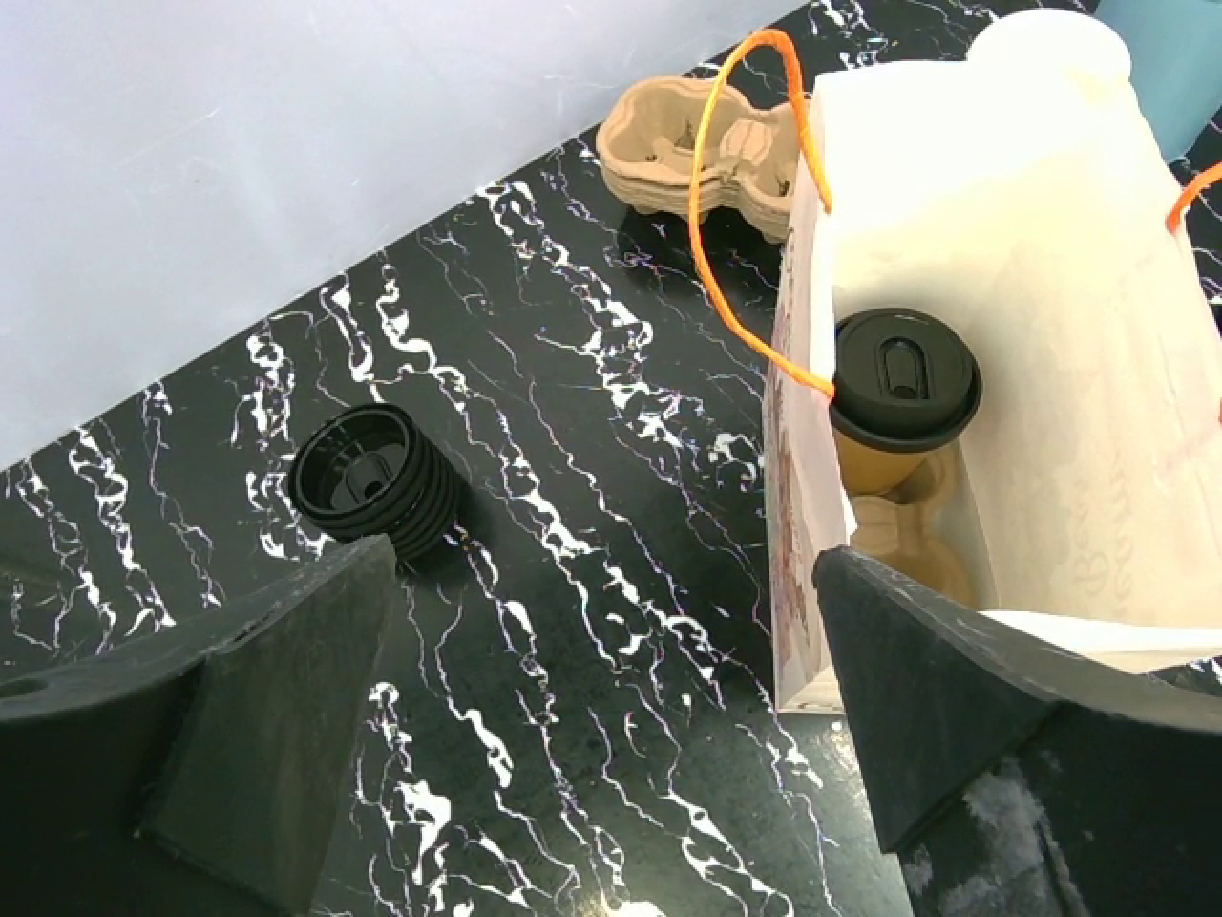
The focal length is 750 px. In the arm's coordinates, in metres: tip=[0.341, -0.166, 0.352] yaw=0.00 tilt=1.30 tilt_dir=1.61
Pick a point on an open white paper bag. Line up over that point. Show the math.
Open white paper bag: at (1070, 251)
Spot straight below the gripper: (682, 725)
Gap right in the image ≈ 0.178 m
Gap up in the image ≈ 0.168 m
Image right, in the arm's axes = (cos(yaw), sin(yaw)) = (cos(0.00), sin(0.00)) = (1.000, 0.000)
Image up, in the arm's axes = (-sin(yaw), cos(yaw)) = (0.000, 1.000)
Move = gap right * image right + gap up * image up = 0.178 * (1.000, 0.000) + 0.168 * (0.000, 1.000) = (0.178, 0.168) m
Target = tip + move = (0.341, -0.166) + (0.178, 0.168) = (0.519, 0.002) m
Length of the move = sqrt(0.178^2 + 0.168^2) = 0.245 m
Lined up already (within 0.02 m)? 0.245 >= 0.02, so no
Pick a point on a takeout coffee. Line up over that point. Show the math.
Takeout coffee: at (902, 392)
Spot straight below the gripper: (682, 725)
Gap right in the image ≈ 0.124 m
Gap up in the image ≈ 0.150 m
Image right, in the arm's axes = (cos(yaw), sin(yaw)) = (cos(0.00), sin(0.00)) = (1.000, 0.000)
Image up, in the arm's axes = (-sin(yaw), cos(yaw)) = (0.000, 1.000)
Move = gap right * image right + gap up * image up = 0.124 * (1.000, 0.000) + 0.150 * (0.000, 1.000) = (0.124, 0.150) m
Target = tip + move = (0.341, -0.166) + (0.124, 0.150) = (0.465, -0.016) m
Length of the move = sqrt(0.124^2 + 0.150^2) = 0.195 m
Lined up already (within 0.02 m)? 0.195 >= 0.02, so no
